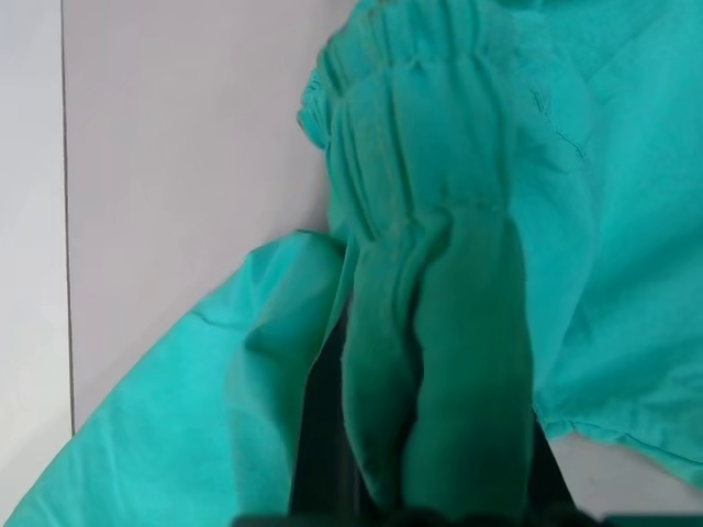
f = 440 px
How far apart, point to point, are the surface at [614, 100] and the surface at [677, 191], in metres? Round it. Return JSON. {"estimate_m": 0.03}
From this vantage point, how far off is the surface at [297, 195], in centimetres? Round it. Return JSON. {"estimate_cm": 19}
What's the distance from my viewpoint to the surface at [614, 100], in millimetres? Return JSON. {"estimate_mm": 134}
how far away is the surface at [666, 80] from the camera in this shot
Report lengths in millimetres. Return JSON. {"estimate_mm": 135}
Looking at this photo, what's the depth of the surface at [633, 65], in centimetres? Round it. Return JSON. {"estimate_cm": 13}
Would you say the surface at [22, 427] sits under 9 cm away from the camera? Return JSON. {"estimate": false}
